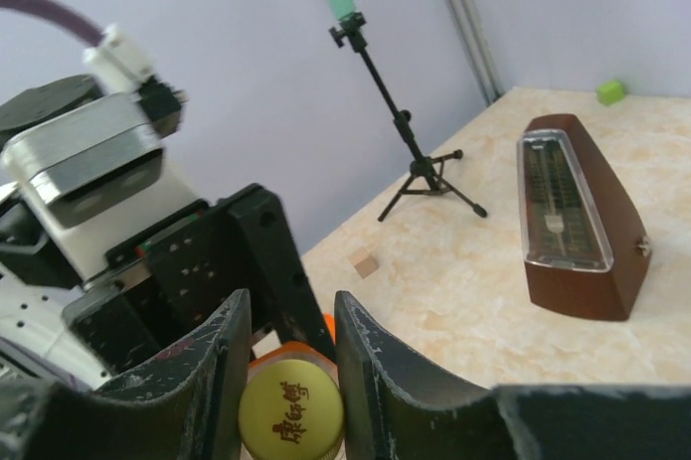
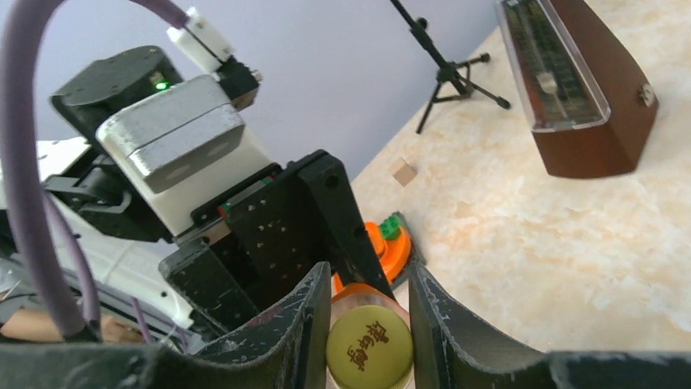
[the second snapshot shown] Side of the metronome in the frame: right.
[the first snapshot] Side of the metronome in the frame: right.
